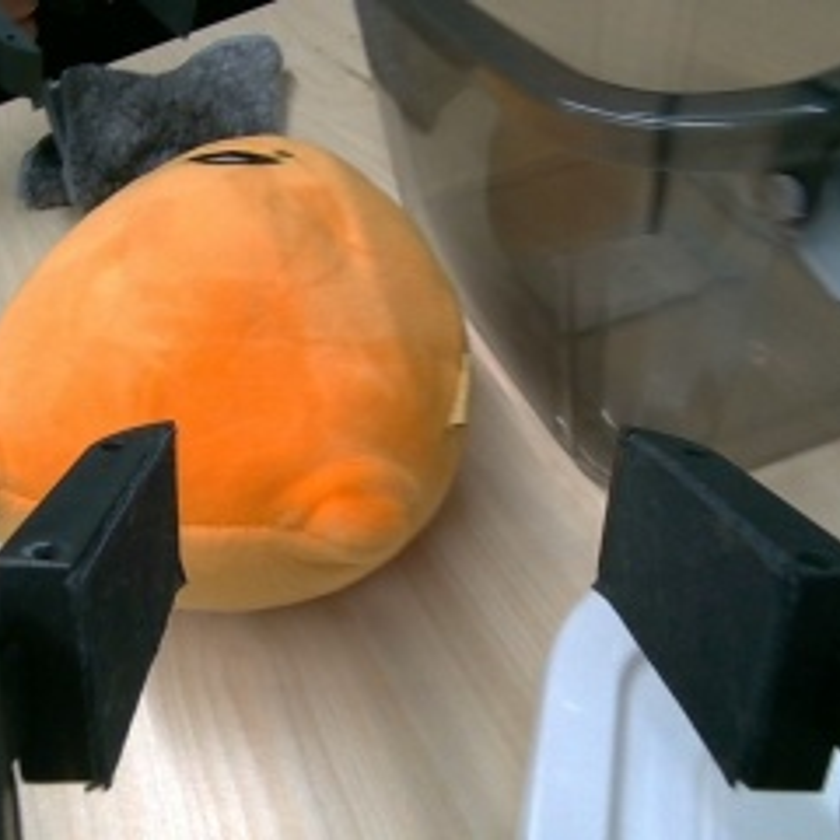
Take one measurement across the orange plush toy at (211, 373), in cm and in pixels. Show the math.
Real size ~ 11.7 cm
Endpoints: (38, 270), (435, 506)
Apparent size = sqrt((435 - 38)**2 + (506 - 270)**2) = 462 px
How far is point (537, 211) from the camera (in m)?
0.183
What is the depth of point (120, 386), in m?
0.162
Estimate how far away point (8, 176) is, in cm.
46.5
